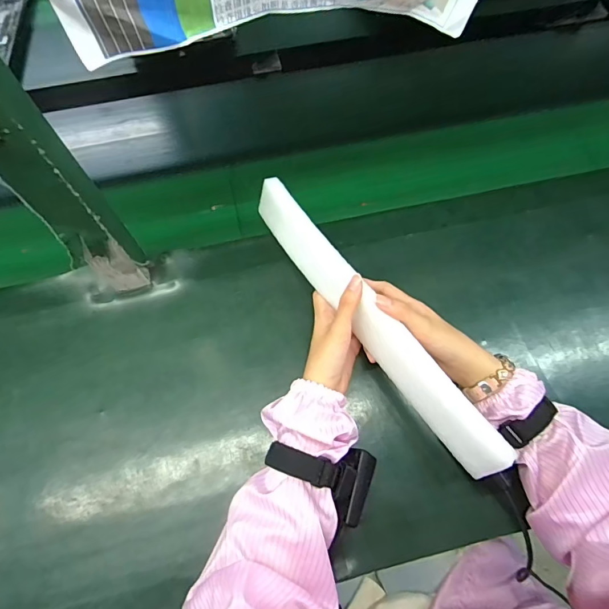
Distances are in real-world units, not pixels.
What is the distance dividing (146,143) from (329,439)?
1.650ft

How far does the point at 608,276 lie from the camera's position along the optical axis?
50.9cm

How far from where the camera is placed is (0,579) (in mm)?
403

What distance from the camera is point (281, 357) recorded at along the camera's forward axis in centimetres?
48.2

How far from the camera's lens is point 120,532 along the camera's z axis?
1.358 feet

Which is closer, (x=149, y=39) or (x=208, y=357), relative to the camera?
(x=149, y=39)

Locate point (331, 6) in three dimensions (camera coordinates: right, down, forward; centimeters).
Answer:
(2.1, -22.7, 31.5)

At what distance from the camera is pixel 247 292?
0.509m

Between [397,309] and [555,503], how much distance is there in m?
0.227

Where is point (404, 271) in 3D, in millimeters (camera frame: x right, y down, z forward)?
(127, -43, 525)

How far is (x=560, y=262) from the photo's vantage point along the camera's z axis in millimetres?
513

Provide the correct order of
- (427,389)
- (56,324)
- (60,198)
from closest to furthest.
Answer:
(60,198) < (427,389) < (56,324)

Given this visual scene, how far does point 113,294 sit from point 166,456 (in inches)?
7.86

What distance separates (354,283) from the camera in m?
0.409

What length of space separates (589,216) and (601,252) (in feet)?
0.182

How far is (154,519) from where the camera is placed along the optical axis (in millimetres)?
417

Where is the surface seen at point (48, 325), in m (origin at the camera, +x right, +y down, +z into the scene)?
(-0.303, 0.025, 0.487)

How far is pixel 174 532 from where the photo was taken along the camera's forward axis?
413 mm

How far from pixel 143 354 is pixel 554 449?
440mm

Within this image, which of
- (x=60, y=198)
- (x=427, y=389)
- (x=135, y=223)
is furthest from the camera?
(x=135, y=223)

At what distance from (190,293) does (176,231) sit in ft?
0.336

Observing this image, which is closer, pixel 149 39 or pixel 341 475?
pixel 149 39

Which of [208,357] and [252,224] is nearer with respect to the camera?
[208,357]
